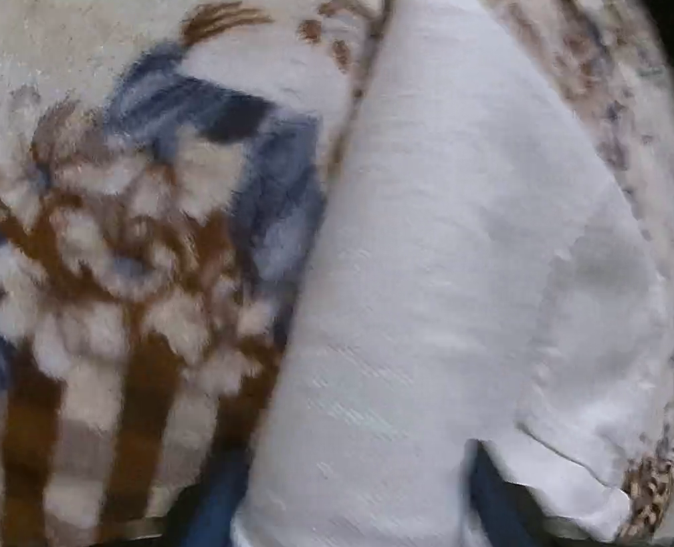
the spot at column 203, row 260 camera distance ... 10 centimeters
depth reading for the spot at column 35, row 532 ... 7 centimeters
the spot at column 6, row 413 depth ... 7 centimeters
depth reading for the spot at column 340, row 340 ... 10 centimeters
